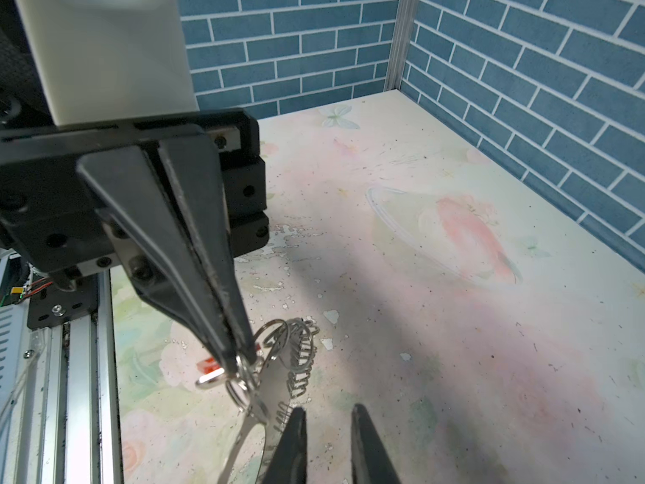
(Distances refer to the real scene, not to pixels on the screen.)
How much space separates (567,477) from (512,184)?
1.468 feet

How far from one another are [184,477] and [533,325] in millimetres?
438

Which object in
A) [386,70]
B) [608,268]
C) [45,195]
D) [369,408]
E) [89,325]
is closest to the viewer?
[45,195]

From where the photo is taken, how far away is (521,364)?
342 millimetres

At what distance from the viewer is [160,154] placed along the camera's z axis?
10.1cm

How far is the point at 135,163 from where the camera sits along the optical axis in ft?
0.316

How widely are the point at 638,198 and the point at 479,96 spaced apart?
32.9 cm

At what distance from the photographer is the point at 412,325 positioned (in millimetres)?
368

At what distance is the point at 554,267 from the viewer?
0.439 meters

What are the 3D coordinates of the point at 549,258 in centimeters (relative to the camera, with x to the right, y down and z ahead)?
(35.8, 2.6, 45.0)

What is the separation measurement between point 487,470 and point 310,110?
2.296 ft

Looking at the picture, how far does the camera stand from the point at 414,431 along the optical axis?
0.292m

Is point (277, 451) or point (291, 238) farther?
point (291, 238)

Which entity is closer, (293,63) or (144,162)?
(144,162)

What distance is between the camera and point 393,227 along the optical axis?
0.476 m

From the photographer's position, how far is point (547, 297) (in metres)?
0.404

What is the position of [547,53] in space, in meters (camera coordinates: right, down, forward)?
(0.387, -0.302, 0.504)

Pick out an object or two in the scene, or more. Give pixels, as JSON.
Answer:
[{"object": "small orange-red plastic key tag", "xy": [210, 370]}]
